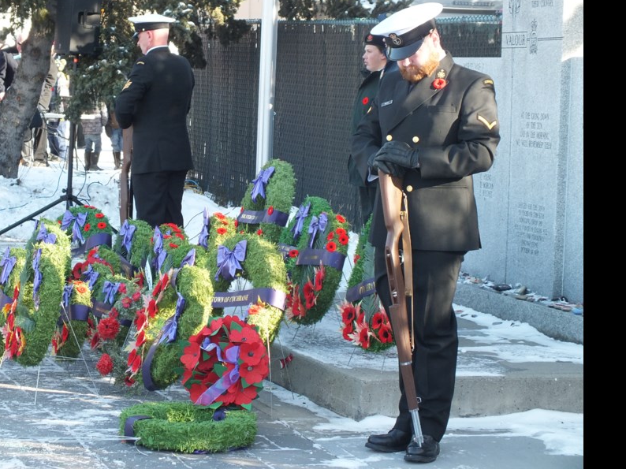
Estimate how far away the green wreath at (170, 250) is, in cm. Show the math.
Opposite edges: (168, 223), (168, 271)
True size: about 26.8 cm
Size in the image = 271 - 223 = 48 px
Focal length: about 1920 px
Depth = focal length * true size / size in the image = 1920 * 26.8 / 48 = 1072.0 cm
